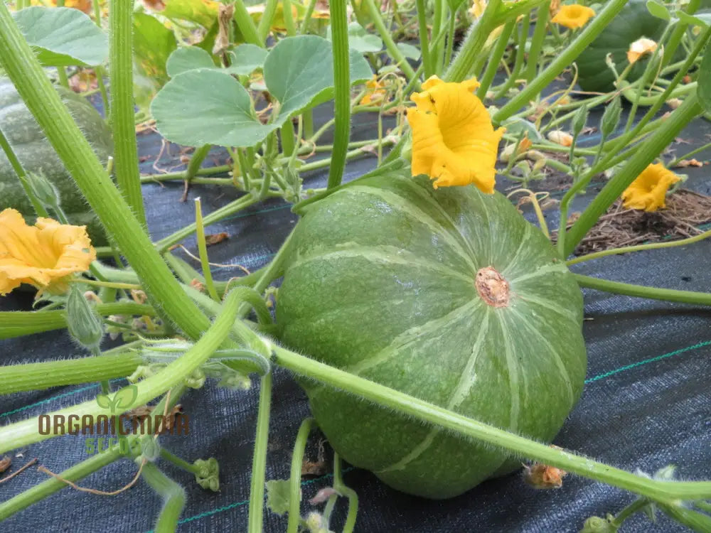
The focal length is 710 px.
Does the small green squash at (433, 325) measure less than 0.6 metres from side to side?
Yes.
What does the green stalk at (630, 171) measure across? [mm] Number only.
15
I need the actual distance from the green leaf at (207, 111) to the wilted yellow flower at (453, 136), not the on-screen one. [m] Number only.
0.197
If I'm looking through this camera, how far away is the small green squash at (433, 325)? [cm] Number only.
51.5
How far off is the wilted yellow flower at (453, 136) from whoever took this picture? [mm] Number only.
538
